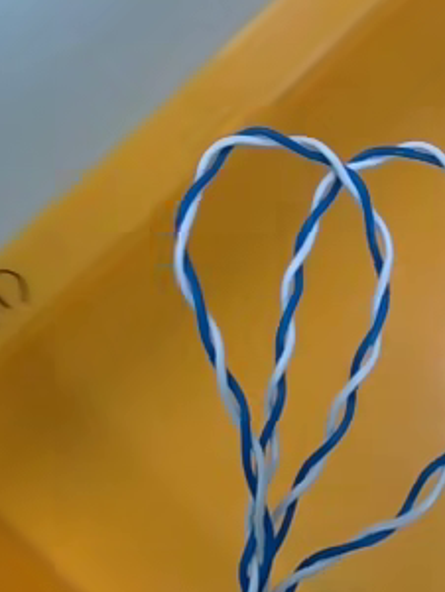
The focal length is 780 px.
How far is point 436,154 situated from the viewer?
236 mm

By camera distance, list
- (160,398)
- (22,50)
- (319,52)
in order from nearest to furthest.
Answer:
1. (319,52)
2. (22,50)
3. (160,398)

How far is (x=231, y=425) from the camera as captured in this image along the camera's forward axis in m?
0.25

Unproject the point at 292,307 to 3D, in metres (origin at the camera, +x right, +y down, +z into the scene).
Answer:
(0.022, 0.004, 0.247)

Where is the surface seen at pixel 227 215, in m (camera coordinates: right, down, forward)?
(0.002, -0.025, 0.242)

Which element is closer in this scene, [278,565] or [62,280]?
[62,280]

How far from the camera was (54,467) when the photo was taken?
25.7 cm

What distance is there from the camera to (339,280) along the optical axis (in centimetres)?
24.6

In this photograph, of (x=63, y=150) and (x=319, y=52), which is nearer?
(x=319, y=52)

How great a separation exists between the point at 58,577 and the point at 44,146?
0.14m

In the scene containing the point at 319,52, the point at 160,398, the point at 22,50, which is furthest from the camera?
the point at 160,398

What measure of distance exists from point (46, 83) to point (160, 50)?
3.6 cm

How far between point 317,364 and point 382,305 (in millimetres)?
28

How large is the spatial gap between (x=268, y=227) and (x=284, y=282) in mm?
18

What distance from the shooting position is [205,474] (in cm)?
25.8

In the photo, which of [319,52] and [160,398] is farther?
[160,398]

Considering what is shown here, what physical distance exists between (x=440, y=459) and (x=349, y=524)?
0.04 metres

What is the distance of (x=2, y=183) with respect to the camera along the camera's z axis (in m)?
0.24

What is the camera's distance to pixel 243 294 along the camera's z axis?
0.809 feet

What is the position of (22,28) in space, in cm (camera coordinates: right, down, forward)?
(-5.9, -7.9, 23.1)

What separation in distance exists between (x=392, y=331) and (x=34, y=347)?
0.375 ft

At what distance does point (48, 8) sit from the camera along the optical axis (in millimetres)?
230

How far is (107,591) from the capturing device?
0.27 meters
